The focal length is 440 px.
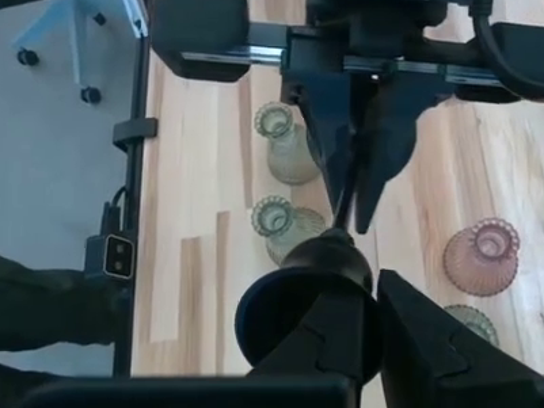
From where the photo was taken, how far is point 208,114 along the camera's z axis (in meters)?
0.562

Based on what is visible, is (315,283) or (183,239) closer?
(315,283)

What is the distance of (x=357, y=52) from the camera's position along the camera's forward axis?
0.567ft

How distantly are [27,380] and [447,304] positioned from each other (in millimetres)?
1106

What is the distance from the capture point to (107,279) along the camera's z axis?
0.491 meters

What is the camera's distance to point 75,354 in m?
1.410

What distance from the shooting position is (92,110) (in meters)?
1.775

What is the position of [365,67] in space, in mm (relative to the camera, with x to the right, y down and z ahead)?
(39, -56, 178)

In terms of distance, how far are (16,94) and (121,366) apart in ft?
5.862

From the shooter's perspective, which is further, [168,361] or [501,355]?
[168,361]

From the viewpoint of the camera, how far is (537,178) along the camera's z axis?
416 mm

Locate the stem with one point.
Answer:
(337, 237)

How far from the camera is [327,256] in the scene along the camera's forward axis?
10.2cm

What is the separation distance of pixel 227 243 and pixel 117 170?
1262mm

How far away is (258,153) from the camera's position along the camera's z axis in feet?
1.719

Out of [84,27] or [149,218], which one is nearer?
[149,218]

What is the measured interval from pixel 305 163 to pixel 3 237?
158.7 cm

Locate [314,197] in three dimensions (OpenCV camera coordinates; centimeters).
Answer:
(4.8, -0.7, 48.5)
